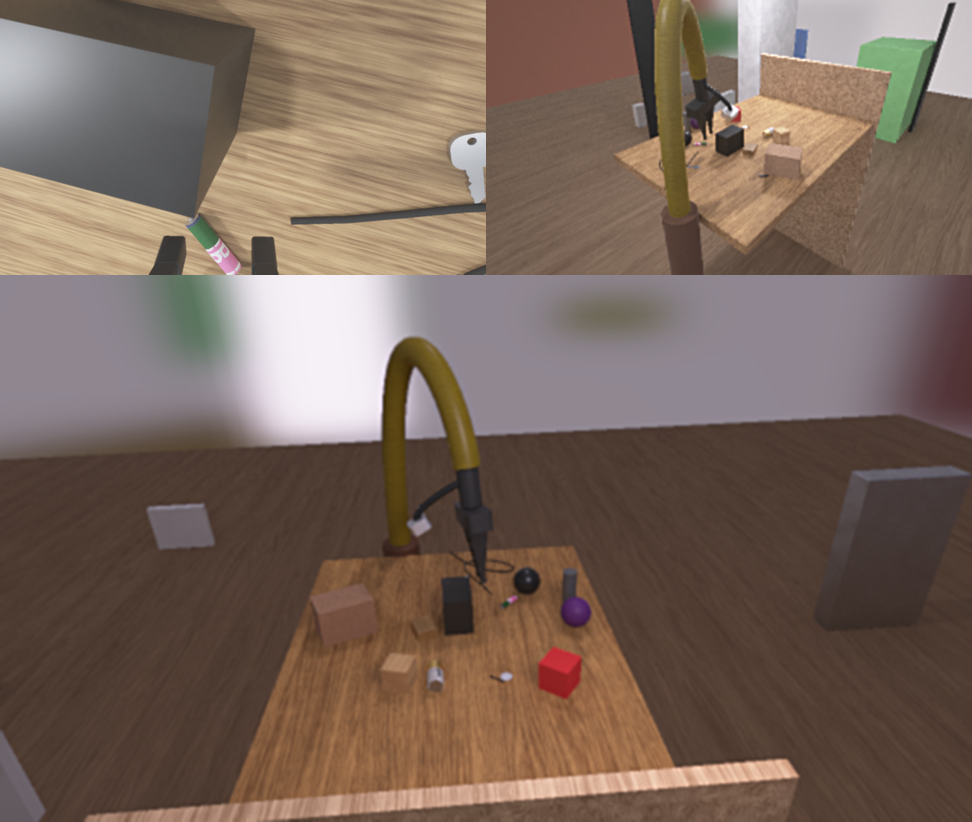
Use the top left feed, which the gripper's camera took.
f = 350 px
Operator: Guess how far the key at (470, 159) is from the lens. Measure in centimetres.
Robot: around 16.3 cm
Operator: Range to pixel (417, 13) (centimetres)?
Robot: around 14.4 cm
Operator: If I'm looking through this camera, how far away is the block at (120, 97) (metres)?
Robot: around 0.105 m
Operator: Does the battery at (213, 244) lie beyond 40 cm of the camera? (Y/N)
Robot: N
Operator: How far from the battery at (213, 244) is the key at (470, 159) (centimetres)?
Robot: around 14.2 cm
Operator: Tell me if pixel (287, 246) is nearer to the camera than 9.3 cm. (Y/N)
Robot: N
